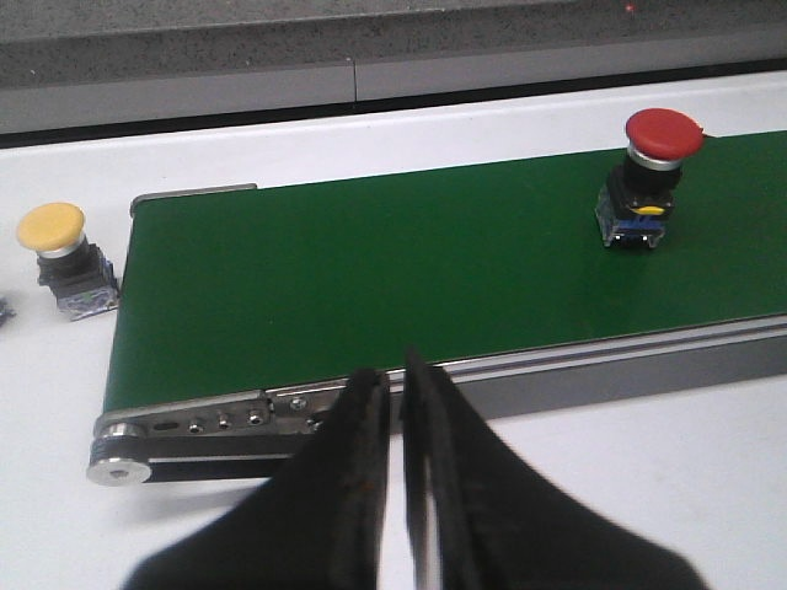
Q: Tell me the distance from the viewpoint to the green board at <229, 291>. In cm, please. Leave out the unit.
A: 34
